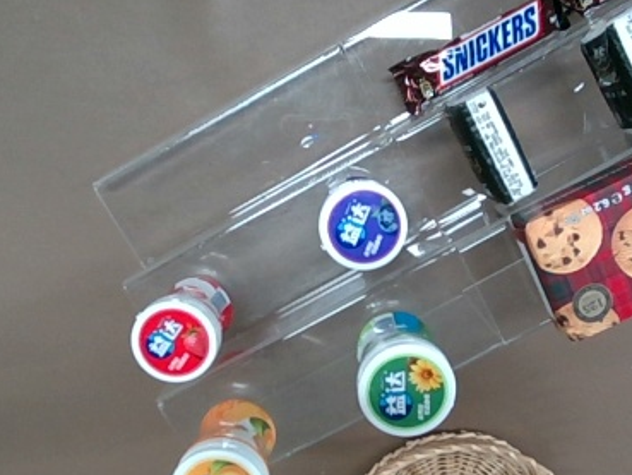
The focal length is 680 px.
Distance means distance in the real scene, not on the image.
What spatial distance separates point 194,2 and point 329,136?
147 millimetres

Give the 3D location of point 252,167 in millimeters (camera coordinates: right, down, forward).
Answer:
(-52, -57, 570)

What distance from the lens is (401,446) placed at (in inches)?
23.51

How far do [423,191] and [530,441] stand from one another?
0.247 meters

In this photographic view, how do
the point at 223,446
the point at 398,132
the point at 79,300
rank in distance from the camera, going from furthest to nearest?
the point at 79,300 > the point at 398,132 > the point at 223,446

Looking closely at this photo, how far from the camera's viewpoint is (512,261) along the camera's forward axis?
555 millimetres

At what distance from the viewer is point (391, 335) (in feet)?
1.290

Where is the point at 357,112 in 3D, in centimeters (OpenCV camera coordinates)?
(3.4, -10.1, 56.3)

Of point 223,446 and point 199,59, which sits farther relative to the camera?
point 199,59

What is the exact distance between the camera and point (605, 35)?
1.343 ft

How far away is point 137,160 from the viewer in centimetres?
57.2

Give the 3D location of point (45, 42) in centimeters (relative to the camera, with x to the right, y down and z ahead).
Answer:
(-21.2, -15.3, 56.8)

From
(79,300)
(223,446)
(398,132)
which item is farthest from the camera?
(79,300)

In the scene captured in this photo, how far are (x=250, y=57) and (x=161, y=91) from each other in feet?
0.253

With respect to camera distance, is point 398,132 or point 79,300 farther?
point 79,300

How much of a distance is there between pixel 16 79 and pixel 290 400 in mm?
338

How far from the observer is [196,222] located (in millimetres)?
577

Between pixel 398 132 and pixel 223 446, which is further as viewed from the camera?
pixel 398 132

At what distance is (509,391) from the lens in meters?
0.589

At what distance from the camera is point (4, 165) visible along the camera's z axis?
580 mm

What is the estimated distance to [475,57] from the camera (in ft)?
1.423

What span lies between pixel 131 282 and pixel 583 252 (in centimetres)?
35.4

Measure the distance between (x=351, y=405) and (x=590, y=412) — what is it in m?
0.221
